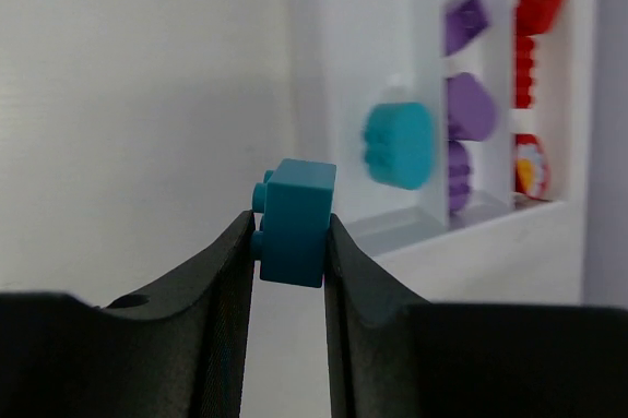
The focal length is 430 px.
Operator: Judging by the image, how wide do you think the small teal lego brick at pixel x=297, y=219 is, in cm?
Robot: 2.0cm.
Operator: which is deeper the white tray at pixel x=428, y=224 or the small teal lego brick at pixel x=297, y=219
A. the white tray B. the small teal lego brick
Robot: A. the white tray
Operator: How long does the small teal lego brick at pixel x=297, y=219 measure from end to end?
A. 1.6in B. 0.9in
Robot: A. 1.6in
